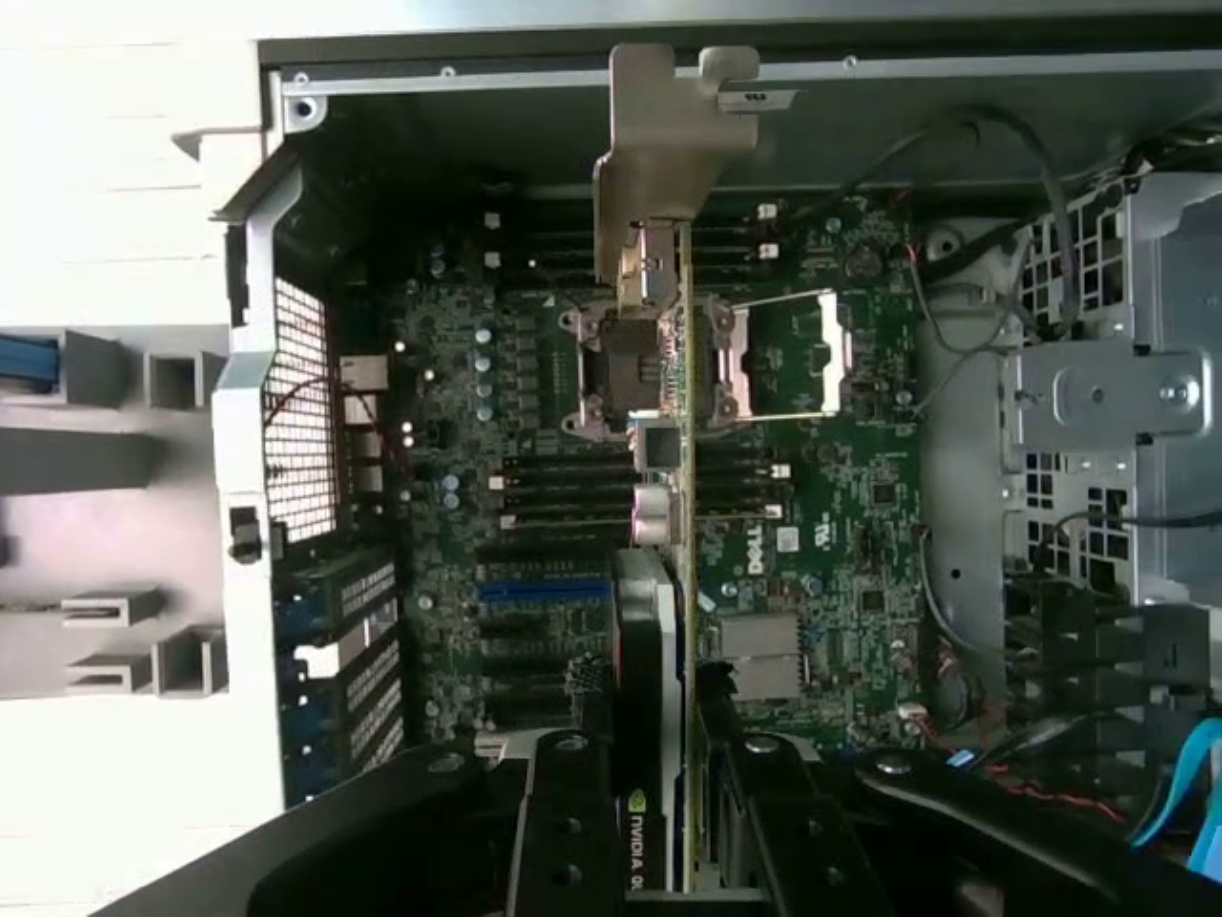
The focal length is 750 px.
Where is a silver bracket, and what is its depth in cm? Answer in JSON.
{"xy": [1093, 396], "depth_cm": 33.2}
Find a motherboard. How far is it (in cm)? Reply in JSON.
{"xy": [527, 383], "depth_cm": 39.9}
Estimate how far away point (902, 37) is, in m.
0.258
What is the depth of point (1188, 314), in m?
0.332
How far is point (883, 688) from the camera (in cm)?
41.6
